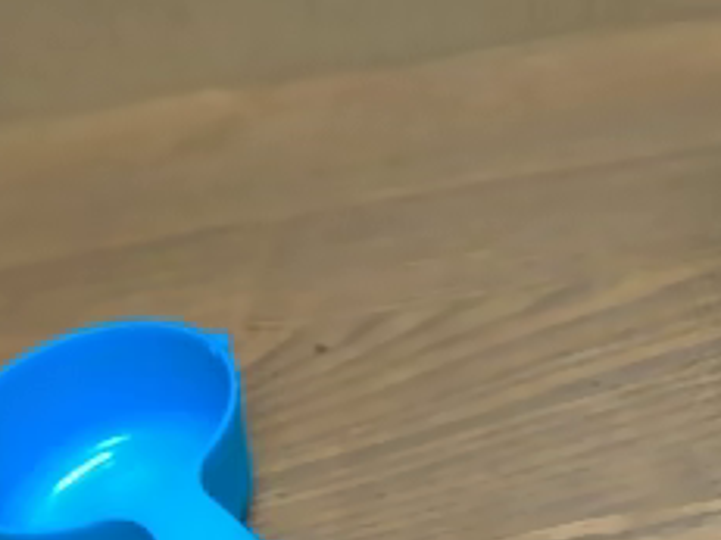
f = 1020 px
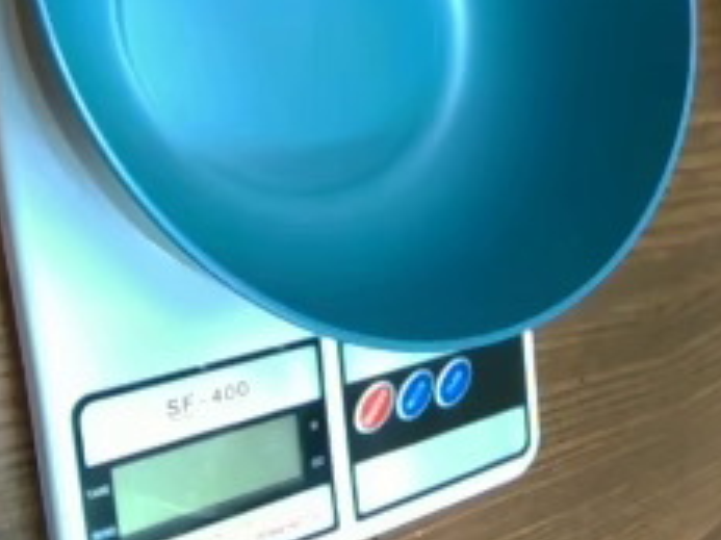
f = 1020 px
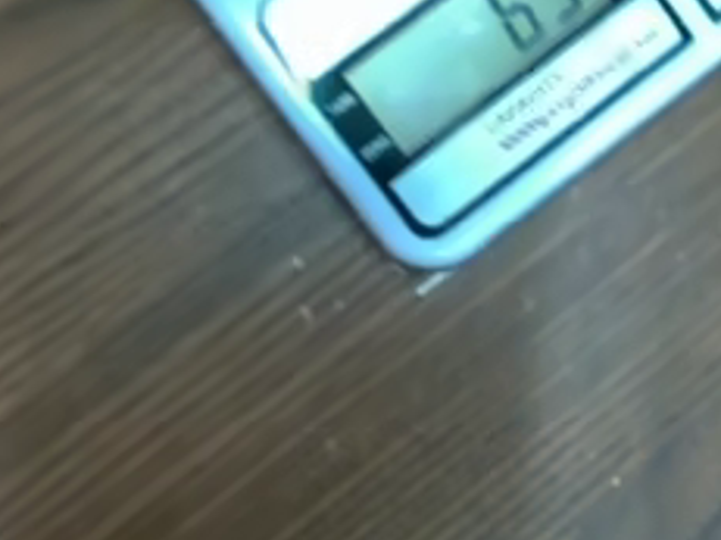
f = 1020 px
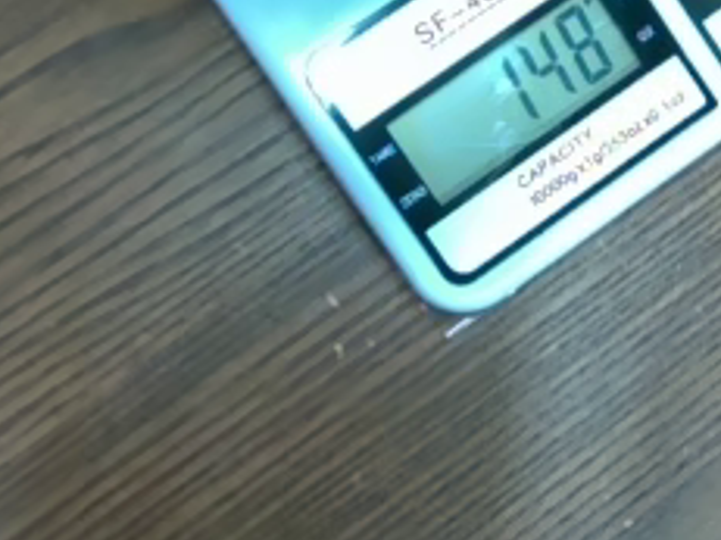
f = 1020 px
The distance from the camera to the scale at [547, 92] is 8 in.
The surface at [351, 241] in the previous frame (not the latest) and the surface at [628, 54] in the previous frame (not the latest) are 3 in apart.
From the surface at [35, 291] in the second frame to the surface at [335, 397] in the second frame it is 3 in.
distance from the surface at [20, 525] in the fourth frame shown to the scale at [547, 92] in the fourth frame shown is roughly 6 in
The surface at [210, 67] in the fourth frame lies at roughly 9 in from the camera.
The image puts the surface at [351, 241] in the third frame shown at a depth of 8 in.
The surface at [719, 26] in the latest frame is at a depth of 8 in.
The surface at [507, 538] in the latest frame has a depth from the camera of 9 in.
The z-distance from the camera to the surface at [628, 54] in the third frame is 8 in.
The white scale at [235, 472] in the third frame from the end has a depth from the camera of 11 in.
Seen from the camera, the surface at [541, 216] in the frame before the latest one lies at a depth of 8 in.
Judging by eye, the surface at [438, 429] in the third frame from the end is 12 in from the camera.
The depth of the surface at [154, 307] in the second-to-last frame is 8 in.
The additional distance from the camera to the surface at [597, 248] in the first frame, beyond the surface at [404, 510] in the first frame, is 4 in.
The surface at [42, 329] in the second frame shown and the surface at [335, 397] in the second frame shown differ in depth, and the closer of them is the surface at [42, 329] in the second frame shown.
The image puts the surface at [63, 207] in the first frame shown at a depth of 20 in.
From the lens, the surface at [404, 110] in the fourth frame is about 8 in away.
